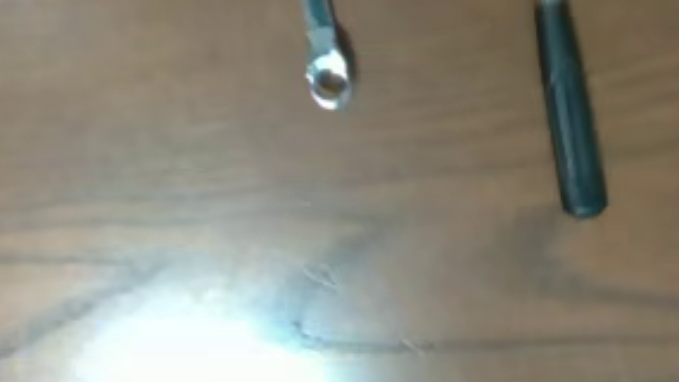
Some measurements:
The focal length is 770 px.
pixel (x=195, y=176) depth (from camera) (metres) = 0.299
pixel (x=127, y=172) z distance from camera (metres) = 0.299
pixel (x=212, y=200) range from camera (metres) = 0.300
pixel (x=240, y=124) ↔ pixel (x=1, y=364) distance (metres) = 0.135
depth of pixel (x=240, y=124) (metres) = 0.296
